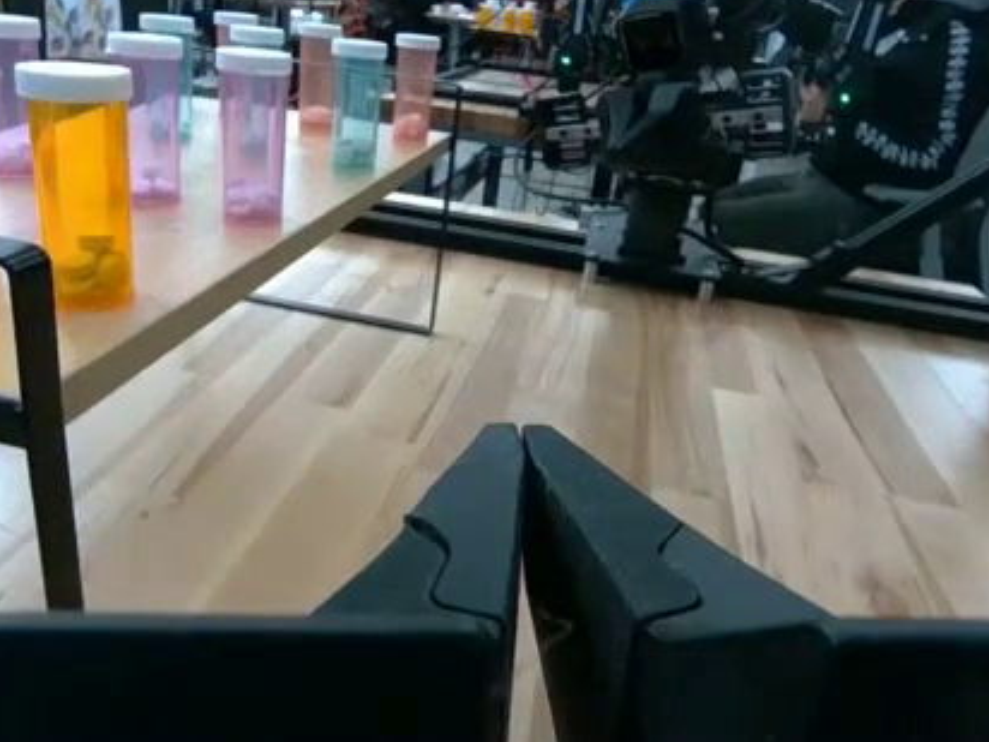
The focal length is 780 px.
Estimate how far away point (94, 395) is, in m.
0.187
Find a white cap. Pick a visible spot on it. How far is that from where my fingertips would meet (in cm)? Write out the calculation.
Where the fingertips would meet: pixel (533, 463), depth ≈ 11.0 cm
White cap: pixel (49, 80), depth ≈ 20.2 cm
Forward = object depth - fingertip depth = 20.2 - 11.0 = 9.2 cm
Right of the fingertips ≈ -11.8 cm
Down from the fingertips ≈ -8.4 cm
Straight-line distance = sqrt(forward^2 + right^2 + down^2) = sqrt(9.2^2 + (-11.8)^2 + (-8.4)^2) = 17.2 cm
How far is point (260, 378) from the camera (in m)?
0.493
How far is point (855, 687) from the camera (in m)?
0.035
